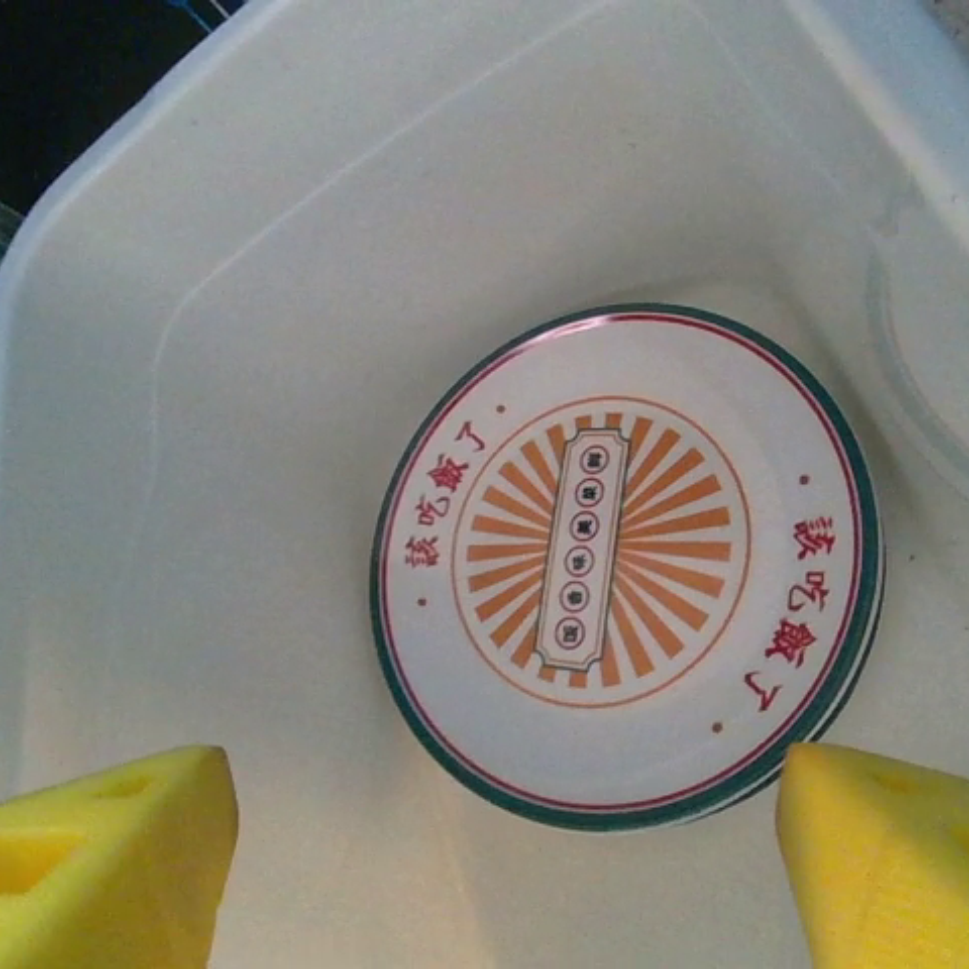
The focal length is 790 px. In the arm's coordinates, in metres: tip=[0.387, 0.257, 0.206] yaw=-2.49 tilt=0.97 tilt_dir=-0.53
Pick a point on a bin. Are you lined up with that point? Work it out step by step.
Bin: at (249, 283)
Going straight down, the gripper lands at: (788, 810)
Gap right in the picture ≈ -0.131 m
Gap up in the picture ≈ 0.168 m
Picture right, in the arm's axes = (cos(yaw), sin(yaw)) = (cos(-2.49), sin(-2.49)) = (-0.795, -0.606)
Picture up, in the arm's axes = (-sin(yaw), cos(yaw)) = (0.606, -0.795)
Move = gap right × picture right + gap up × picture up = -0.131 × (-0.795, -0.606) + 0.168 × (0.606, -0.795) = (0.206, -0.054) m
Goal = tip + move = (0.387, 0.257) + (0.206, -0.054) = (0.593, 0.203) m
Length of the move = √(0.206² + (-0.054)²) = 0.213 m
Lined up (within 0.02 m)? 0.213 ≥ 0.02, so no
